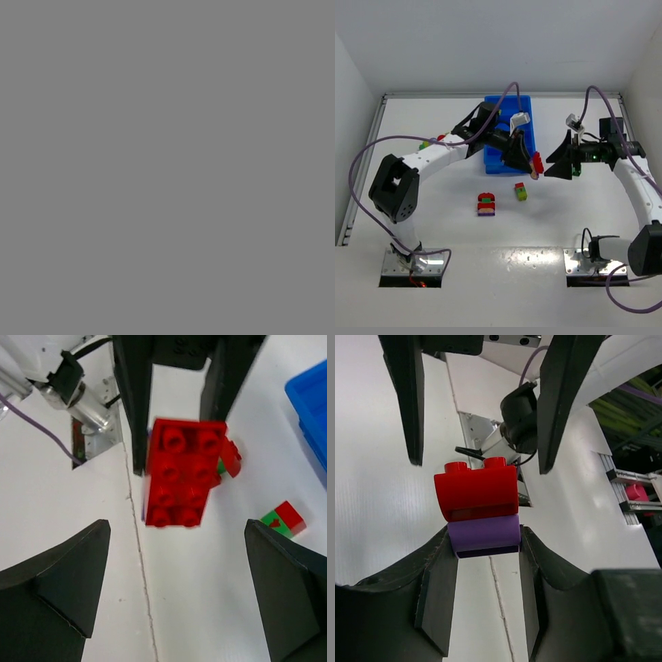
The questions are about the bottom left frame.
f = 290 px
> What depth does the camera see the red lego at pixel (184, 472) at (metres)? No need to be exact. Number only.
0.14
